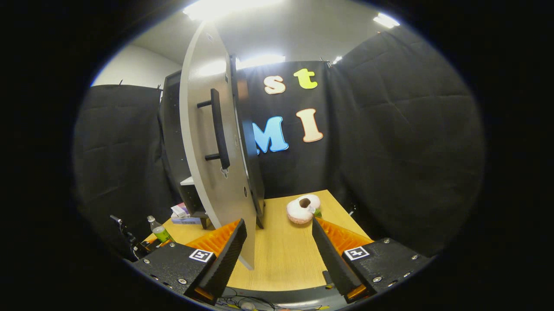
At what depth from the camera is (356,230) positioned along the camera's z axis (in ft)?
1.545

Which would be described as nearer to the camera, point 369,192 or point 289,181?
point 369,192

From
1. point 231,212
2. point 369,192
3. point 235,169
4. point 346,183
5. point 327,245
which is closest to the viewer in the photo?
point 327,245

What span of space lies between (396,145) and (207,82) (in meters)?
0.837

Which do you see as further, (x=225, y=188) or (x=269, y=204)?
(x=269, y=204)

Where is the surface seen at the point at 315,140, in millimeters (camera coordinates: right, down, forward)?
(293, -166, 1052)

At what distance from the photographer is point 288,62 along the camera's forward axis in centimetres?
102.8

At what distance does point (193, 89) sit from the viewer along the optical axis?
153mm

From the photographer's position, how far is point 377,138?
66.6cm

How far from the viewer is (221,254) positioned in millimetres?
72

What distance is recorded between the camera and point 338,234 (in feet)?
0.326

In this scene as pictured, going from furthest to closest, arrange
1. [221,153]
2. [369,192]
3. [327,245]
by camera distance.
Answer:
[369,192]
[221,153]
[327,245]

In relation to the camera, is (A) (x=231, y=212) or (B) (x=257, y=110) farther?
(B) (x=257, y=110)

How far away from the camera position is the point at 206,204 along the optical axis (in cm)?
17.7

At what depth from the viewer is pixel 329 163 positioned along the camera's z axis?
3.468ft

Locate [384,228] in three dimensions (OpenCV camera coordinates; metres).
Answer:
(0.658, 0.491, 0.560)

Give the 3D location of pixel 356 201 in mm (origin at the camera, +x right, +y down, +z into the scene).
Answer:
(584, 360, 861)

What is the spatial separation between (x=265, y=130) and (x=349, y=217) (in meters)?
0.885

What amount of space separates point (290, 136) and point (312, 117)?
251mm

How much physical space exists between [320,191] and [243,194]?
2.282 ft

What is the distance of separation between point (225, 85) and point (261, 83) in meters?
0.837

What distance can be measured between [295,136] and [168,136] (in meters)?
0.862

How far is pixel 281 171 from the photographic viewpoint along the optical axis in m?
1.069
